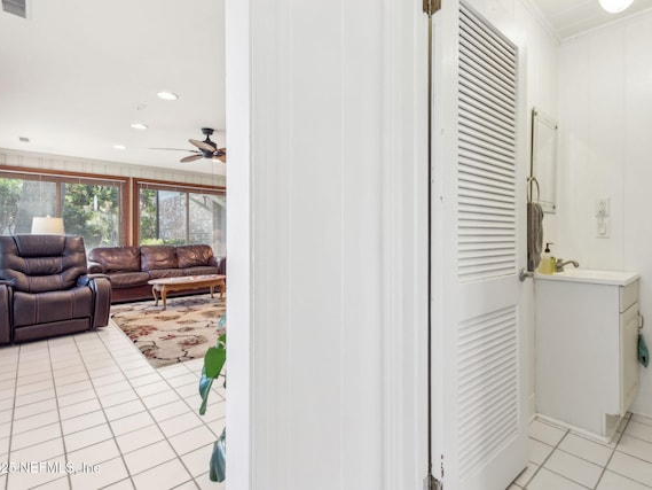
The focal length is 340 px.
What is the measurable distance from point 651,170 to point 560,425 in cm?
166

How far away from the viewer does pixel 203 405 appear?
1.38 metres

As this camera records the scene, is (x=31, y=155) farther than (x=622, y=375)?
Yes

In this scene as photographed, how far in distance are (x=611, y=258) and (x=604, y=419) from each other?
1022 millimetres

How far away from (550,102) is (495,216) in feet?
5.06

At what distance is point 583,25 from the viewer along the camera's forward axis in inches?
87.8

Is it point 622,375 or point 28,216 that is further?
point 28,216

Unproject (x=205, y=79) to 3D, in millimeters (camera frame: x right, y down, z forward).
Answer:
(-1093, -1509, 3190)

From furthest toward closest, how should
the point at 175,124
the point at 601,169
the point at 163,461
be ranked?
the point at 175,124 > the point at 601,169 > the point at 163,461

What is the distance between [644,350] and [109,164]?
25.1ft

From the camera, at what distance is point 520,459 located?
157cm

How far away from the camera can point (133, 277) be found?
565 centimetres

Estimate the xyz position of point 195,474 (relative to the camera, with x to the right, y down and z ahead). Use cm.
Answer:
(-63, 110, 169)

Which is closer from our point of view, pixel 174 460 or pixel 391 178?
pixel 391 178

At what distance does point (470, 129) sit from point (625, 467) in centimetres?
181

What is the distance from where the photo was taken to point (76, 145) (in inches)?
211

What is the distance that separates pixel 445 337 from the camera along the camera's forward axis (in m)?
1.09

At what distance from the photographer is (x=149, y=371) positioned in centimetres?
293

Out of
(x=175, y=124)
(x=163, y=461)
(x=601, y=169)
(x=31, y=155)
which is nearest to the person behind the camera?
(x=163, y=461)

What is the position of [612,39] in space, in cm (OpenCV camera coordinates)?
(190, -136, 220)

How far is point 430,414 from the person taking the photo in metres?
1.06

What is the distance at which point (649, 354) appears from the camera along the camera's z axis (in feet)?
6.77

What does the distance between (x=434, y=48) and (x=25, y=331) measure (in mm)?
4456
